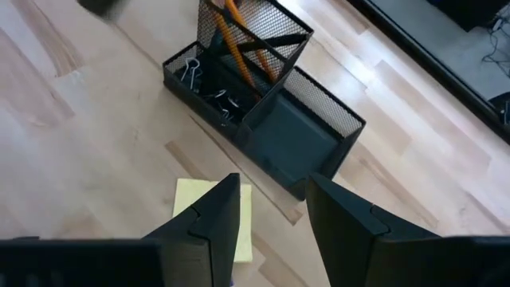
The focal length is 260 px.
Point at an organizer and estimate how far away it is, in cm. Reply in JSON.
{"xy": [285, 122], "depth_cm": 31.9}
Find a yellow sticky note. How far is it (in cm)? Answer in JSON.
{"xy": [192, 187], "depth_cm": 26.0}
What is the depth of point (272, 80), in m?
0.28
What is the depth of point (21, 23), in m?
0.28
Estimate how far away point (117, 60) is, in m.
0.30
